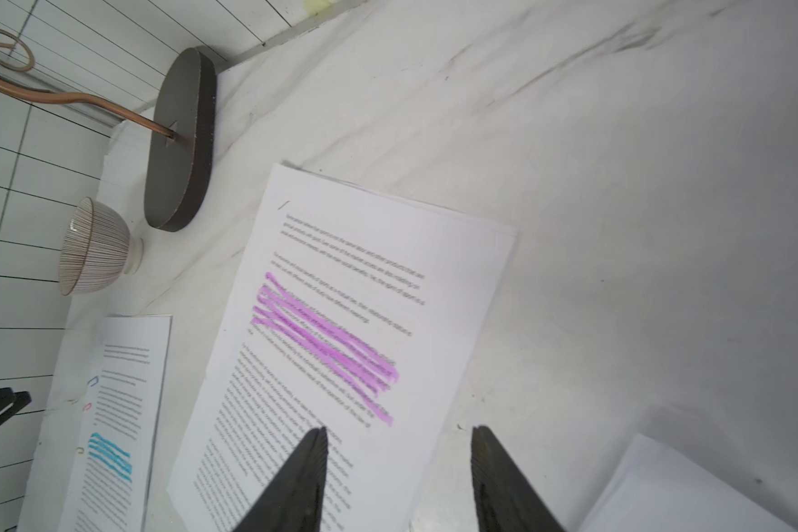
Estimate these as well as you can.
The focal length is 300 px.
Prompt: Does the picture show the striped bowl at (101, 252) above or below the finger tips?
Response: Above.

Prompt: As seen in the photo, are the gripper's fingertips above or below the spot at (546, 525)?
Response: Above.

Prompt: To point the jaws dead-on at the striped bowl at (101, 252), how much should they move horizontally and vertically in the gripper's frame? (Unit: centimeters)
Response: 34.3 centimetres left; 5.1 centimetres down.

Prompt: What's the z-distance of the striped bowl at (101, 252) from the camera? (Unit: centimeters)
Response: Roughly 35.2 centimetres.

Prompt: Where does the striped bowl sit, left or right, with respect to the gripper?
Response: Left.

